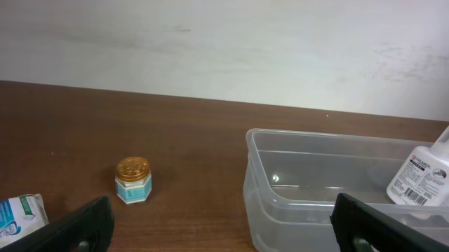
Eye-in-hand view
With respect to the fingers, the white bottle near (418,186) is located on the right.
Along where the gripper points, the separation between its tips and the jar near (133,172) is 15.3 cm.
Along the gripper's pointing direction, the container near (307,166) lies ahead of the fingertips by 21.7 cm.
